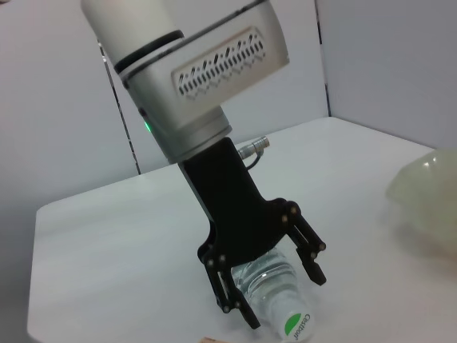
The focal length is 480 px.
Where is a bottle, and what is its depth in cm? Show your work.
Location: (266, 280)
Edge pixels: (253, 311), (298, 290)
Apparent size = sqrt((298 - 253)^2 + (311 - 290)^2) = 50 px
Real size: about 4.5 cm
Depth = focal length * real size / apparent size = 480 * 4.5 / 50 = 43.2 cm
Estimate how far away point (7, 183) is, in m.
0.861
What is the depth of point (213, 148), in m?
0.361
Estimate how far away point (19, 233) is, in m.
0.898
